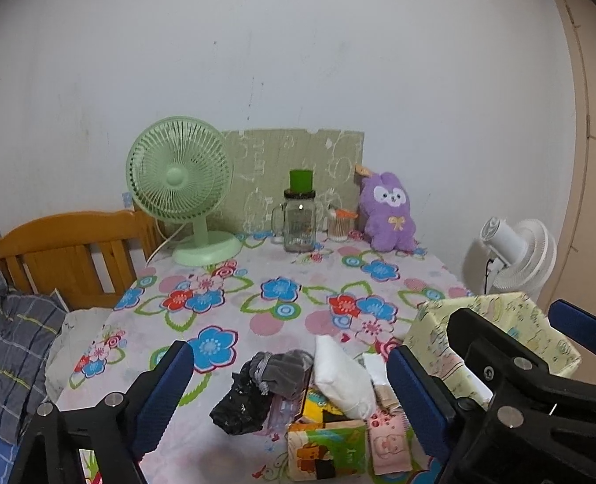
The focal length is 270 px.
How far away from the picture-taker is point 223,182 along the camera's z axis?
1.634 ft

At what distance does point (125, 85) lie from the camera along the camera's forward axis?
1.770 ft

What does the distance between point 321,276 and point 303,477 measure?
387mm

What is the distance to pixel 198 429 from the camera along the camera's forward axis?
0.225 metres

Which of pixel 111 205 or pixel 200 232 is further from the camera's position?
pixel 111 205

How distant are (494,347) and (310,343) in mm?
312

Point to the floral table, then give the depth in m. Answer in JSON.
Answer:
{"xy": [242, 306], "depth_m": 0.440}

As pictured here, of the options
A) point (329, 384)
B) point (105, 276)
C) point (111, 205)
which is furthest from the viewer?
point (105, 276)

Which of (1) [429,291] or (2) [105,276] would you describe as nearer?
(1) [429,291]

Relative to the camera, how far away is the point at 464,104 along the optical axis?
647 mm

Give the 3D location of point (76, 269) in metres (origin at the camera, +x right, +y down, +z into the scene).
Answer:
(-0.752, 0.072, 0.690)

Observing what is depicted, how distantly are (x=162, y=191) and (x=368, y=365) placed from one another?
0.449 metres

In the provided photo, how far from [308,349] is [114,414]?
12.48 inches

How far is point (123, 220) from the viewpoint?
65.2 centimetres

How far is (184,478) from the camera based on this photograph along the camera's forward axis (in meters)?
0.167

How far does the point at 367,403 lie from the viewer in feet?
0.748

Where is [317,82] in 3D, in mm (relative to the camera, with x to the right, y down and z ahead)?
(52, -415, 611)

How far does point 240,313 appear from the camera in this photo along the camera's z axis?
0.421 m
